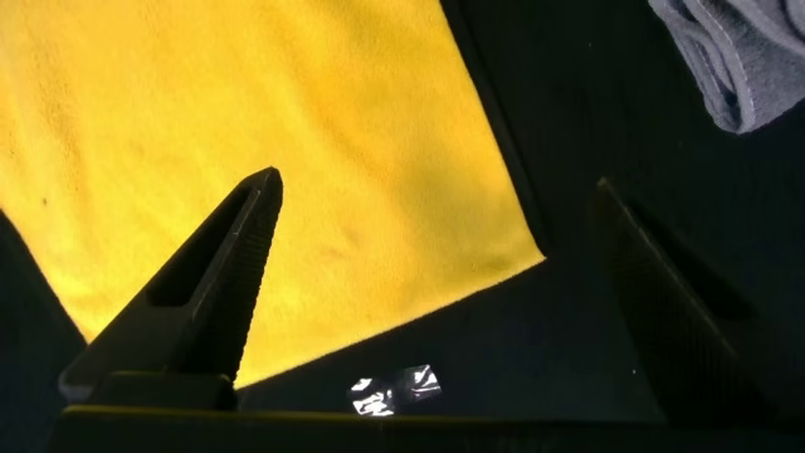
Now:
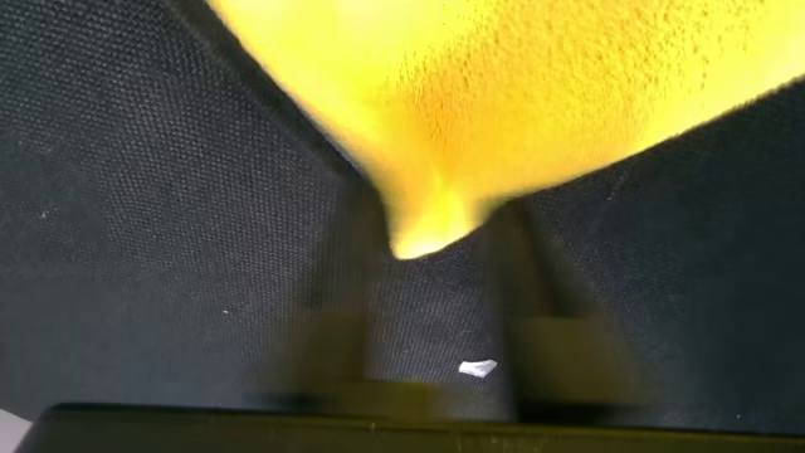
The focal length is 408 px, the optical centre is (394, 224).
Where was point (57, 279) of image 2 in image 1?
out of view
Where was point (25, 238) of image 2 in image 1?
out of view
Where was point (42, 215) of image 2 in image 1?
out of view
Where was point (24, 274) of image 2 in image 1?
out of view
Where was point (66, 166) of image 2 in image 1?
out of view
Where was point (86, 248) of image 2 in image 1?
out of view
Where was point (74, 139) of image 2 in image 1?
out of view
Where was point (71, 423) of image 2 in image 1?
on the gripper
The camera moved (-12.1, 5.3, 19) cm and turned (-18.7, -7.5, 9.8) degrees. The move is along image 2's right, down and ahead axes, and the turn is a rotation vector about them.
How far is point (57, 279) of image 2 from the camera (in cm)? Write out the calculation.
Match in image 1: out of view, so can't triangulate
Depth ~ 16.8 cm
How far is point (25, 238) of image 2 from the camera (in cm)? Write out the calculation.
Match in image 1: out of view, so can't triangulate
Depth ~ 15.6 cm
